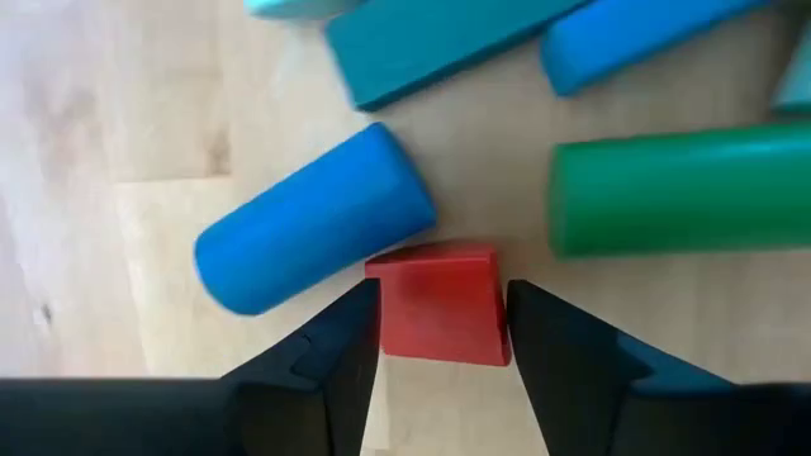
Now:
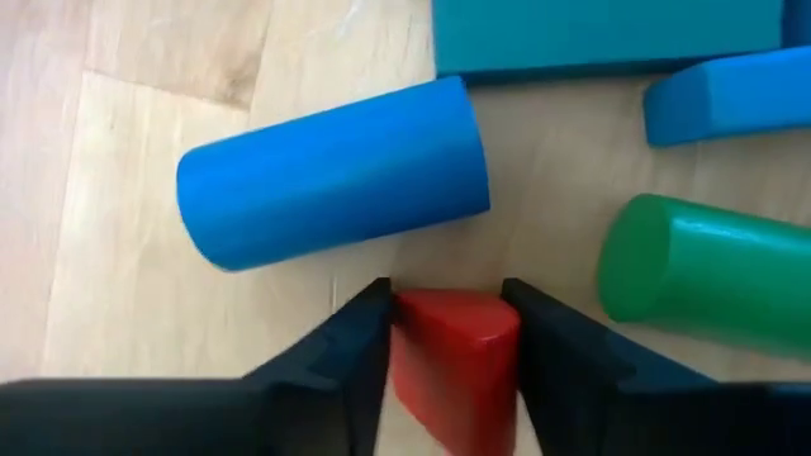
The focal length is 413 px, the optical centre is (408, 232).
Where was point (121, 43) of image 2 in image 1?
[130, 155]
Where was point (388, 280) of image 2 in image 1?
[375, 280]
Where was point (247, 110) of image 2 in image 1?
[231, 175]
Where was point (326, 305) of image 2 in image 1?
hidden
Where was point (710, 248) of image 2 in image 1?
[606, 178]
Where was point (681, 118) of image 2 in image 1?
[562, 71]
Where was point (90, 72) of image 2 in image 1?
[117, 183]
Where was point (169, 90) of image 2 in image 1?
[172, 178]
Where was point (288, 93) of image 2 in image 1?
[256, 151]
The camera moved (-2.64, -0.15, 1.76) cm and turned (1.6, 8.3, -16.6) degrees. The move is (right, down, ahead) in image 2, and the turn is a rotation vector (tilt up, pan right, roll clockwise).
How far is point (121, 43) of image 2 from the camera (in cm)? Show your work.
In image 1: (130, 155)
Lens distortion: small
With the camera's turn undone = (130, 155) rotated by (-1.6, -8.3, 16.6) degrees = (74, 65)
Shift in x = 74 − 121 = -47 px
Pixels from centre = 74 − 408 = -334 px
Depth = (focal length × move right − pixels from centre × move ahead) / shift = (413 × (-2.64) − (-334) × 1.76) / (-47) = (-1090.32 − (-587.84)) / (-47) = -502.48 / (-47) = 10.7 cm
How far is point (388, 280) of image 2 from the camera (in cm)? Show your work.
In image 1: (375, 280)
Lens distortion: small
With the camera's turn undone = (375, 280) rotated by (-1.6, -8.3, 16.6) degrees = (300, 272)
Shift in x = 300 − 388 = -88 px
Pixels from centre = 300 − 408 = -108 px
Depth = (focal length × move right − pixels from centre × move ahead) / shift = (413 × (-2.64) − (-108) × 1.76) / (-88) = (-1090.32 − (-190.08)) / (-88) = -900.24 / (-88) = 10.2 cm
